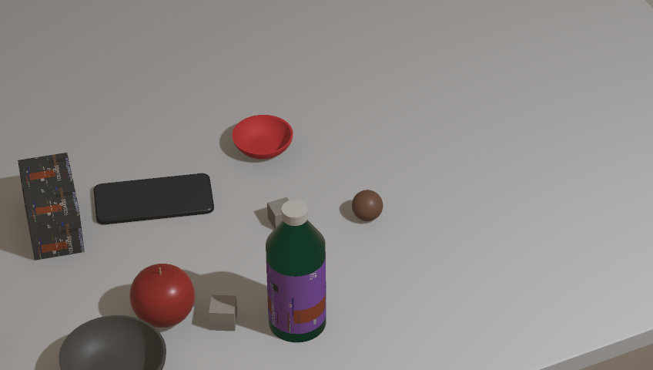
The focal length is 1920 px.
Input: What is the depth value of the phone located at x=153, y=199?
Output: Approx. 2.46 m.
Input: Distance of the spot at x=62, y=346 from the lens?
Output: Approx. 2.23 m.
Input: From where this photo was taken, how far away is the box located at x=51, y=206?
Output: Approx. 2.36 m.
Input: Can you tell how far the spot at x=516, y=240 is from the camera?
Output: Approx. 2.41 m.
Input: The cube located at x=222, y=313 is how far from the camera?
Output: Approx. 2.28 m.
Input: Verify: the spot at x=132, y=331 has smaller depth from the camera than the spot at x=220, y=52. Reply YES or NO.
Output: YES.
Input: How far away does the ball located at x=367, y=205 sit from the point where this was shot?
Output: Approx. 2.41 m.
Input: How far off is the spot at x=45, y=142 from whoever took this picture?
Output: Approx. 2.56 m.
